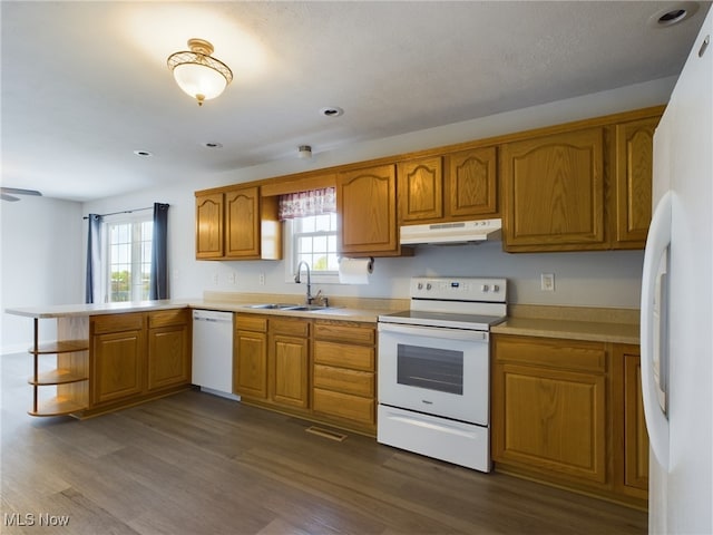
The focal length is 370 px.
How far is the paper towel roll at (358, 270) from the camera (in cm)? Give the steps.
Opposite edges: (338, 270), (372, 270)
Actual span: about 30.0 cm
Span in pixels = 372 - 338 = 34 px
Depth = focal length * actual span / span in pixels = 370 * 30.0 / 34 = 326.5 cm
